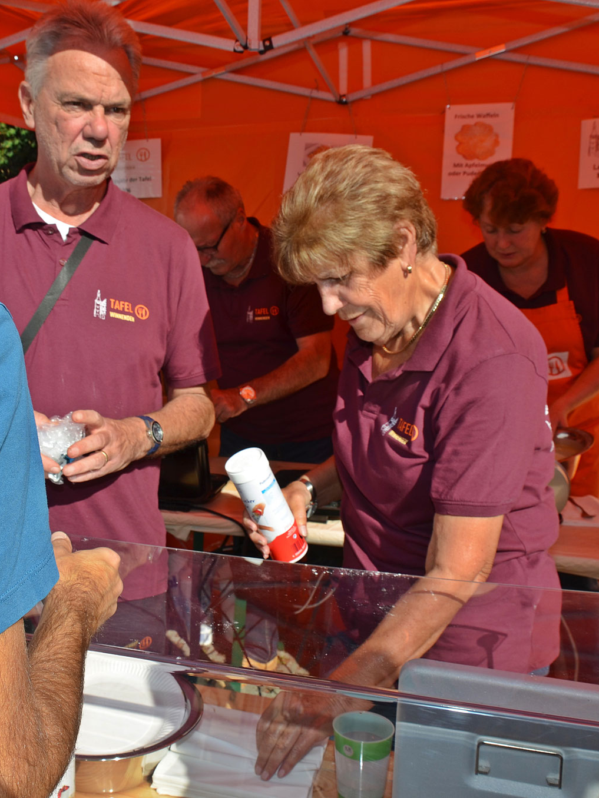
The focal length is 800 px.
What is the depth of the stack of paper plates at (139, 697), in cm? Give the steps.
Opposite edges: (82, 706), (190, 706)
Physical span ≈ 17.3 cm
Apparent span = 190 - 82 = 108 px
Depth = focal length * physical span / apparent span = 800 * 17.3 / 108 = 128.1 cm
